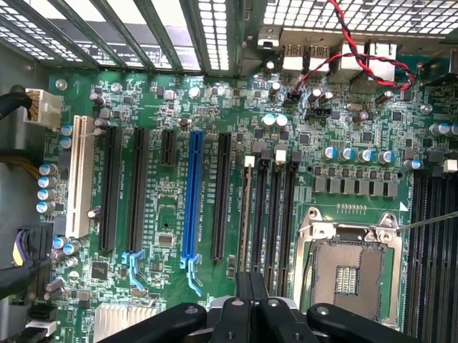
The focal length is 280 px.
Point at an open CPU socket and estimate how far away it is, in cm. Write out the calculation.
Pixel: (350, 271)
Opposite edges: (296, 262), (399, 269)
Size in the image = √((399 - 296)² + (269 - 262)²) = 103 px
True size ≈ 7.6 cm
Distance from the camera = focal length · true size / size in the image = 280 · 7.6 / 103 = 20.7 cm
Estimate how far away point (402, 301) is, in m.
0.20
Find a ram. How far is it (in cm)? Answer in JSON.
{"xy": [247, 214], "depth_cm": 20.7}
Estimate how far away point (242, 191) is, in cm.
20.8
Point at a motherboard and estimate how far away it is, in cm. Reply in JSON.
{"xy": [165, 286], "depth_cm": 20.9}
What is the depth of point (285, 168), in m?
0.21
